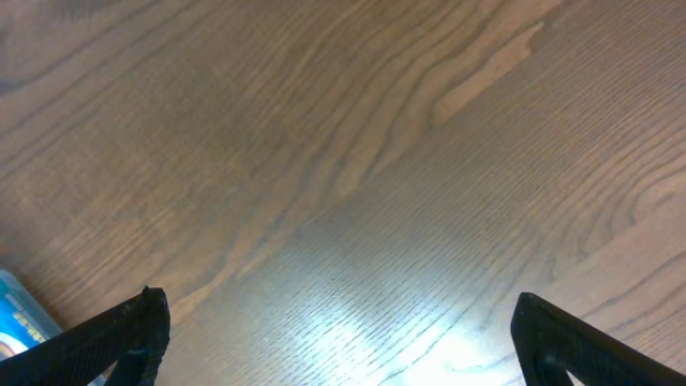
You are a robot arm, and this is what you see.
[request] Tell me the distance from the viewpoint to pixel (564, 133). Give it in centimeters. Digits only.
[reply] 30.1
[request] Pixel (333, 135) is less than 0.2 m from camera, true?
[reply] No.
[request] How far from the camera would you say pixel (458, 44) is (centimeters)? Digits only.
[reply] 29.1
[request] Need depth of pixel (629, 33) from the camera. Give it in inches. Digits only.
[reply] 11.4
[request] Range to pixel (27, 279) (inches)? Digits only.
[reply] 12.4
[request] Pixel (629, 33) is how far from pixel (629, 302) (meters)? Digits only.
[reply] 0.240
